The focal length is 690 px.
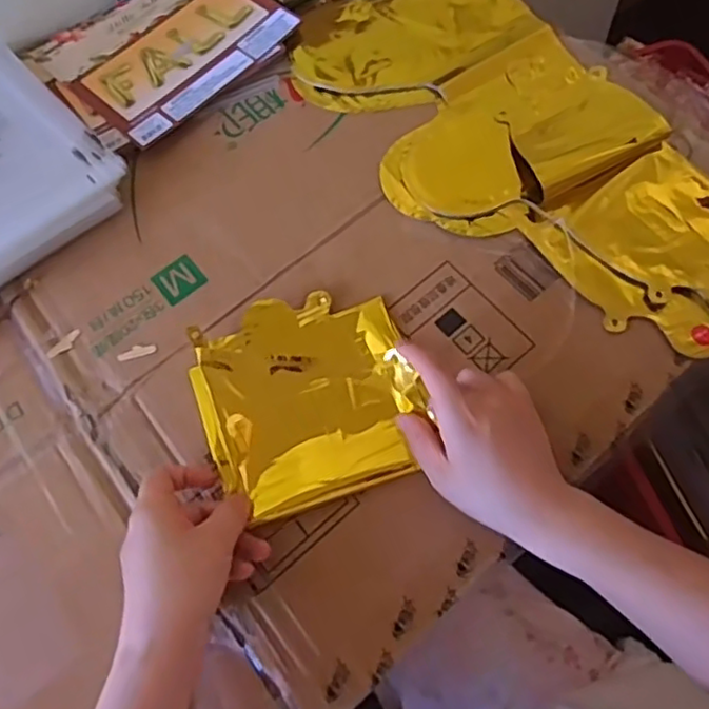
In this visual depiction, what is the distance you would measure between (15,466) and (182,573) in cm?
16.9

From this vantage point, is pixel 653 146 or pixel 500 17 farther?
pixel 500 17

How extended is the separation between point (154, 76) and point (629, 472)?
0.594 meters

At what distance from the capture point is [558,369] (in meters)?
0.490

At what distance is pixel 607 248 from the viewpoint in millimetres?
510

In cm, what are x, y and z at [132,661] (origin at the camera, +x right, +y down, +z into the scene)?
(-10.9, 14.7, 36.7)

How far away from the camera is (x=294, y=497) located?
463 millimetres

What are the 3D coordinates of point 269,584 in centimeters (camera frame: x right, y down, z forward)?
(-5.2, 13.7, 45.2)

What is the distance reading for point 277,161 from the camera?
0.565 meters

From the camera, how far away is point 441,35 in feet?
1.964

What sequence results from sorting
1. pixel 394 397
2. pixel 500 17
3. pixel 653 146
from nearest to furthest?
pixel 394 397 < pixel 653 146 < pixel 500 17

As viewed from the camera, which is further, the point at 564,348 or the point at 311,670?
the point at 564,348

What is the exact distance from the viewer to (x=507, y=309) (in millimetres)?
505

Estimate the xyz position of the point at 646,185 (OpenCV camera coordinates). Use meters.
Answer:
(0.230, -0.135, 0.528)

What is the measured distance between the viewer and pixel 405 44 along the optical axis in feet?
1.969

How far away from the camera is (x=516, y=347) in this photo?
49.6 cm

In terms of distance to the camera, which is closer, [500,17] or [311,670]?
[311,670]

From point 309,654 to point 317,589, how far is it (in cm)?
3.5

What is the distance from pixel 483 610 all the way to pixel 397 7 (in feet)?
1.720

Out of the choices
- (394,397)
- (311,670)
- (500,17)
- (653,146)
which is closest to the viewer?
(311,670)

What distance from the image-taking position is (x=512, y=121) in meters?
0.554

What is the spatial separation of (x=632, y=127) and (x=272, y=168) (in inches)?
11.66

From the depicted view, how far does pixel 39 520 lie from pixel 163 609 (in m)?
0.138
